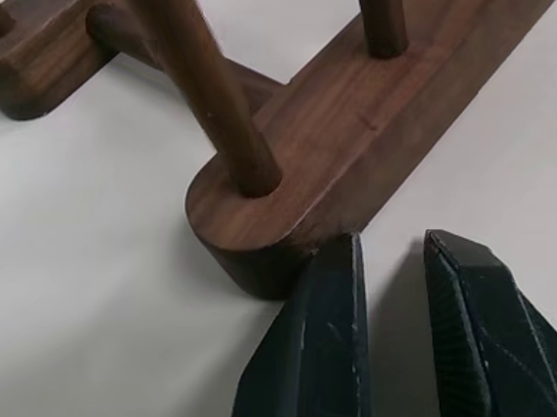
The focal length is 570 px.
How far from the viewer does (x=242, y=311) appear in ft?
0.344

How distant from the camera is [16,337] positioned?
0.116m

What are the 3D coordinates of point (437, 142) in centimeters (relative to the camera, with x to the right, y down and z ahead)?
(3.2, -1.3, 11.3)

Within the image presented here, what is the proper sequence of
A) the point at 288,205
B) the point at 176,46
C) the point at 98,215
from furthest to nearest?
the point at 98,215 > the point at 288,205 > the point at 176,46

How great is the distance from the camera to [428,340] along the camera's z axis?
0.303 feet

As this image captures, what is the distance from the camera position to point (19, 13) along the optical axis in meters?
0.152

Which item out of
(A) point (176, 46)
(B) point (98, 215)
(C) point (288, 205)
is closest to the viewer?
(A) point (176, 46)

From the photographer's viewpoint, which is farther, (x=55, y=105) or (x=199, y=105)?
(x=55, y=105)

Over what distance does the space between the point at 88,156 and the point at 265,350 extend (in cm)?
8.6

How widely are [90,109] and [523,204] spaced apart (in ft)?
0.356

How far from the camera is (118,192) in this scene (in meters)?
0.131

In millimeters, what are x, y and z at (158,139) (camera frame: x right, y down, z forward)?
(-28, -16, 137)

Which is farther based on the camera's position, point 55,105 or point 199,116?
point 55,105

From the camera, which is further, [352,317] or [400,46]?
[400,46]

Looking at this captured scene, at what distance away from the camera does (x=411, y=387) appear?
8.8 centimetres

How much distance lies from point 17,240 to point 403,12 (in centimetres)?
9.5

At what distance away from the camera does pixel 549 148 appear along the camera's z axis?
10.5cm

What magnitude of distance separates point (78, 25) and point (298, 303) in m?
0.108

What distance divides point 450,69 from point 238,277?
0.177 ft

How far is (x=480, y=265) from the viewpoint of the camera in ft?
0.265

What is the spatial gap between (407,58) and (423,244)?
0.034m

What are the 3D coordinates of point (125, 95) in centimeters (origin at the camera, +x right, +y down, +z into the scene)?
(-3.9, -2.9, 15.0)

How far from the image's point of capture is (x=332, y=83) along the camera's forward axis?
0.103 meters
